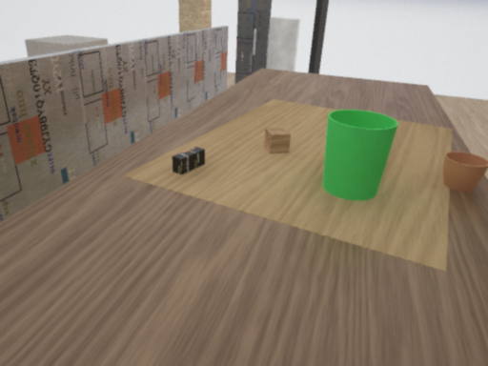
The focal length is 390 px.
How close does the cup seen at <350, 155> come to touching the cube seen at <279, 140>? 10.8 cm.
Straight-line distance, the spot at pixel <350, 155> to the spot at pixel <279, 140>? 18.4 cm.
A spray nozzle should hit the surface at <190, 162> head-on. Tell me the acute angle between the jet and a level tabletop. 0 degrees.
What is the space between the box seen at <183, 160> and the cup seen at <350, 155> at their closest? 18.2 cm.
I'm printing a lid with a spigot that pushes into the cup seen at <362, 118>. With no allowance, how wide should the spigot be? 8.6 cm.
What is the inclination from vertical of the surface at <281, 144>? 0 degrees.
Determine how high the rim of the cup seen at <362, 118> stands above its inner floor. 9.7 cm.
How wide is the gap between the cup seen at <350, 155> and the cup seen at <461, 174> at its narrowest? 10.2 cm.
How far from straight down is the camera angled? 64 degrees.
